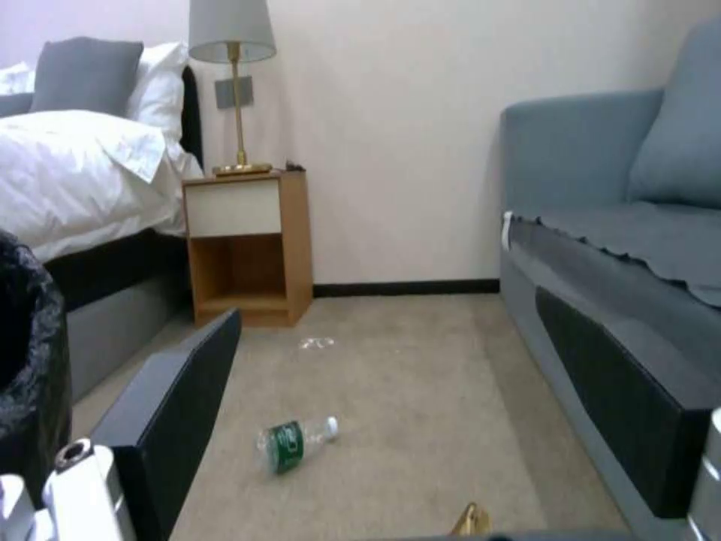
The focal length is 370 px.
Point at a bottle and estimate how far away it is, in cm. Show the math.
Position in the image: (294, 442)
Edge pixels: (264, 456), (338, 423)
Span in pixels = √((338 - 264)² + (456 - 423)²) = 81 px
Real span ≈ 16.3 cm
Depth = focal length × real span / span in pixels = 370 × 16.3 / 81 = 74.5 cm
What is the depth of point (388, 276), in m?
1.643
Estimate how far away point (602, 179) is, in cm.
127.6
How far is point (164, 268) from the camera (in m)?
1.437
